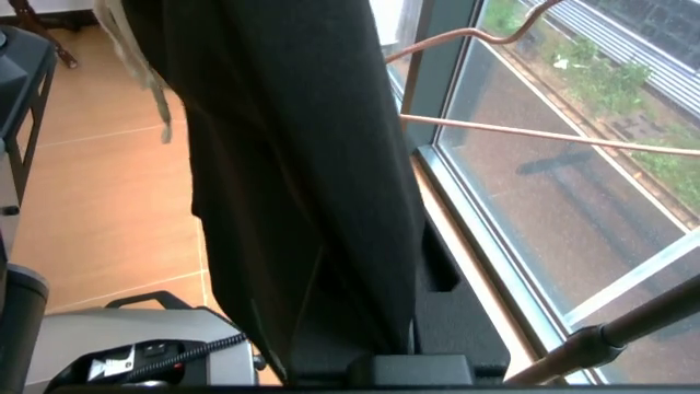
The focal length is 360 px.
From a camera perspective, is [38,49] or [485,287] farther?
[485,287]

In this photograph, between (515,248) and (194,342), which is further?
(515,248)

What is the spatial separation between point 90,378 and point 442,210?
47.05 inches

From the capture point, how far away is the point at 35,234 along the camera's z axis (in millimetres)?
1204

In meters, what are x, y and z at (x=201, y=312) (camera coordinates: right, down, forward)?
(-0.369, 0.291, 0.895)

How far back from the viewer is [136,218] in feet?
4.17

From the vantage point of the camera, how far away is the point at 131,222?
4.136 feet

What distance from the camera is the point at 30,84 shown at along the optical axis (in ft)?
1.30

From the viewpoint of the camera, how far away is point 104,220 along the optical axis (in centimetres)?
125.8

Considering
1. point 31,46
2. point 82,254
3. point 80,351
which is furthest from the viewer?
point 82,254

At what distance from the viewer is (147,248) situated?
1.20 meters

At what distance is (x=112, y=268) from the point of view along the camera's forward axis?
114.7 centimetres

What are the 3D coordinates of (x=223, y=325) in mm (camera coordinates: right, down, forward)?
(-309, 320, 882)

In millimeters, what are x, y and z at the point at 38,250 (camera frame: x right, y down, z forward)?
(-1037, 175, 1172)

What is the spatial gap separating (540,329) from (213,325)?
3.056 feet

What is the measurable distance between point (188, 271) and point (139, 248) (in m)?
0.20

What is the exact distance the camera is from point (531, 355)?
3.443 feet

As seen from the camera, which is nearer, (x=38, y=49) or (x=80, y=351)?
(x=38, y=49)

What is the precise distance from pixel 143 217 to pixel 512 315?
1.31 meters

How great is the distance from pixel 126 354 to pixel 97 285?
403 mm

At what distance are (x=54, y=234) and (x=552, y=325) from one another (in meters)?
1.66

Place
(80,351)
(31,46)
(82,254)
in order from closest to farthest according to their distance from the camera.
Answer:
(31,46) < (80,351) < (82,254)

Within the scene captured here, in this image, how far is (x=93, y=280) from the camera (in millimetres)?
1119
